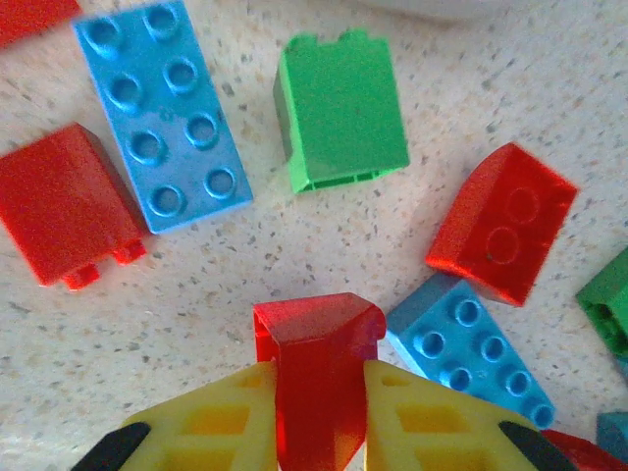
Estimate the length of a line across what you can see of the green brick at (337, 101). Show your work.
Real size ≈ 4.4 cm
Opposite edges: (326, 42), (352, 182)
Size in the image = √((352 - 326)² + (182 - 42)²) = 142 px
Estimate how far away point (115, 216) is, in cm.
11.3
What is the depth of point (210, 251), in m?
0.133
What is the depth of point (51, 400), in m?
0.124
